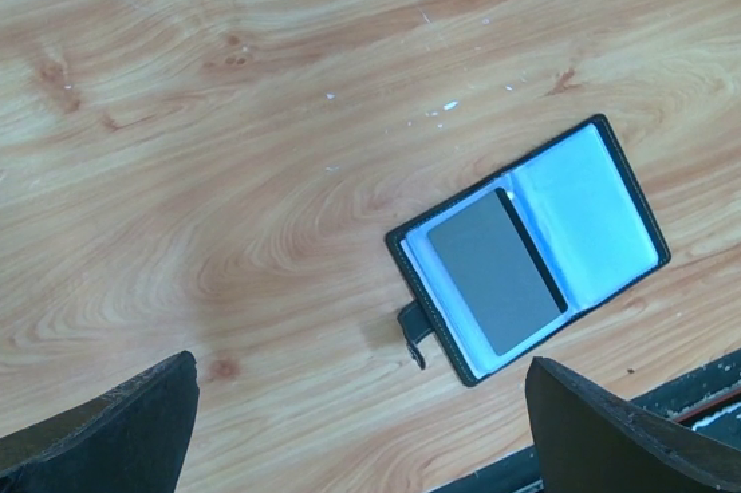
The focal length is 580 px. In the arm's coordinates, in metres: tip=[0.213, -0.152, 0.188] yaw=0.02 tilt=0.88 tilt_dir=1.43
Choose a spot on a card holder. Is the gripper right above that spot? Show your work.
Card holder: at (592, 196)
Going straight down, the gripper lands at: (302, 325)
Gap right in the image ≈ 0.173 m
Gap up in the image ≈ 0.078 m
Image right, in the arm's axes = (cos(yaw), sin(yaw)) = (cos(0.02), sin(0.02)) = (1.000, 0.020)
Image up, in the arm's axes = (-sin(yaw), cos(yaw)) = (-0.020, 1.000)
Move = gap right × image right + gap up × image up = 0.173 × (1.000, 0.020) + 0.078 × (-0.020, 1.000) = (0.171, 0.081) m
New position = tip + move = (0.213, -0.152) + (0.171, 0.081) = (0.384, -0.071) m
Length of the move = √(0.171² + 0.081²) = 0.189 m
Lined up (within 0.02 m)? 0.189 ≥ 0.02, so no
